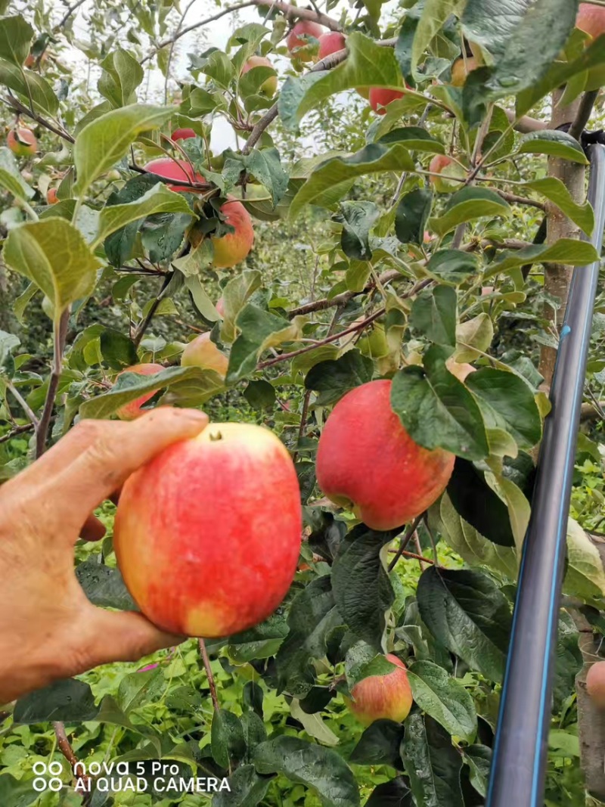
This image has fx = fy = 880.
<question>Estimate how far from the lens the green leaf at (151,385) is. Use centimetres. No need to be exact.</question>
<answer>40cm</answer>
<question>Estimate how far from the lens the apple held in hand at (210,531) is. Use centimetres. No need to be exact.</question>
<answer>39cm</answer>
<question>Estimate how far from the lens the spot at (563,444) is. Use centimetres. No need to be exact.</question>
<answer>42cm</answer>
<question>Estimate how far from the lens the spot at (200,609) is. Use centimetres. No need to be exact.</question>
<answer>39cm</answer>
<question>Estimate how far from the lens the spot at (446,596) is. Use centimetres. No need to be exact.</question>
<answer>50cm</answer>
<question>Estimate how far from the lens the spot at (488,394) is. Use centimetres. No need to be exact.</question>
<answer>43cm</answer>
